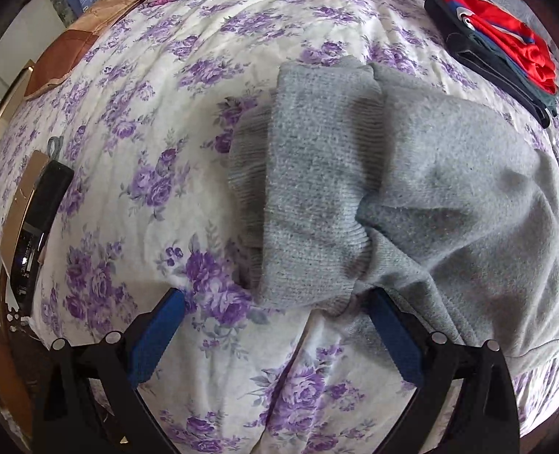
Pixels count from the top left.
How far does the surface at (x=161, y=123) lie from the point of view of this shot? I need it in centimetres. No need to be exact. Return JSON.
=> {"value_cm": 13}
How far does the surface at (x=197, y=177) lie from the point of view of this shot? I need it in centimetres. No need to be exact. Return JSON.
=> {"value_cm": 12}
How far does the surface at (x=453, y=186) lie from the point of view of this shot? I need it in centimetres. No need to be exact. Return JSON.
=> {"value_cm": 6}
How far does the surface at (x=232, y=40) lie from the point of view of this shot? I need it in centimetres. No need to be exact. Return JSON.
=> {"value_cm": 16}
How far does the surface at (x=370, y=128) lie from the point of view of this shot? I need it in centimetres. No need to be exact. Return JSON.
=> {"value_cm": 7}
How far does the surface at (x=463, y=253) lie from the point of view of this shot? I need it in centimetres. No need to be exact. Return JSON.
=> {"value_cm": 9}
